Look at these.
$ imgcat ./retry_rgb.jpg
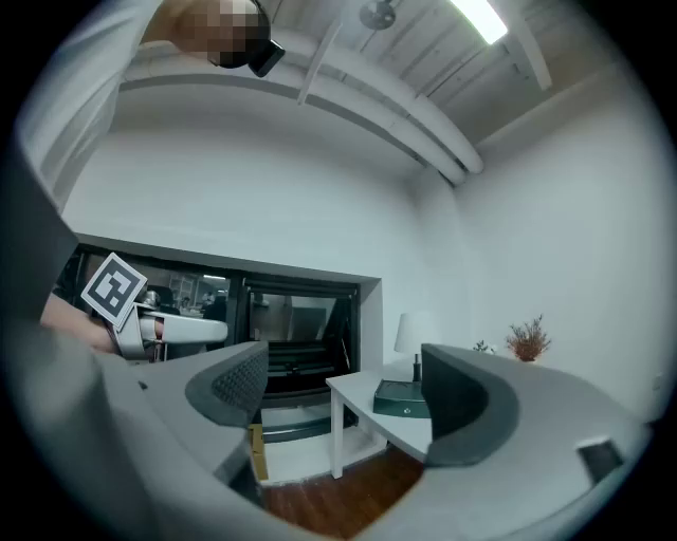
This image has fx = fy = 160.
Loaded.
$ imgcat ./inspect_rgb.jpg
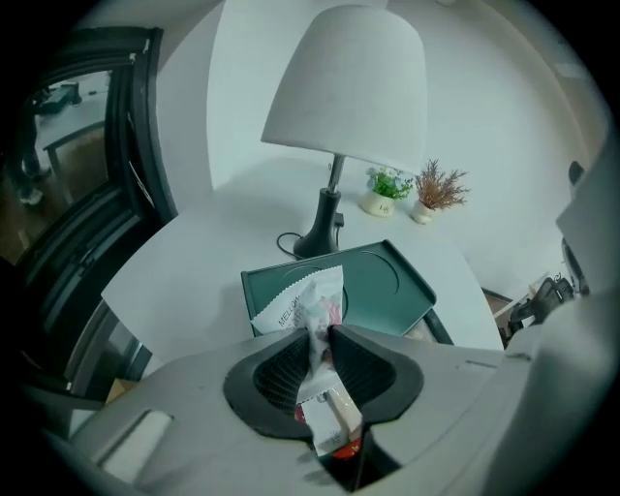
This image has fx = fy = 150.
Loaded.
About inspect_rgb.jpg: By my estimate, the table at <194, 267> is 214mm from the camera.
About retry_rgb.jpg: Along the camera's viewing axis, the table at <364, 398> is 535mm out.
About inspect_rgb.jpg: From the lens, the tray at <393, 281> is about 194mm away.
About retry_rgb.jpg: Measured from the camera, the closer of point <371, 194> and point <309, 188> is point <309, 188>.
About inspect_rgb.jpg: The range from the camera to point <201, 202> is 350mm.
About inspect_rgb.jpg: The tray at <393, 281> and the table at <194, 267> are 326mm apart.
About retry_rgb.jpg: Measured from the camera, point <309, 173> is 1043mm away.
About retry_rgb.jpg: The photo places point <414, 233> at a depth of 1433mm.
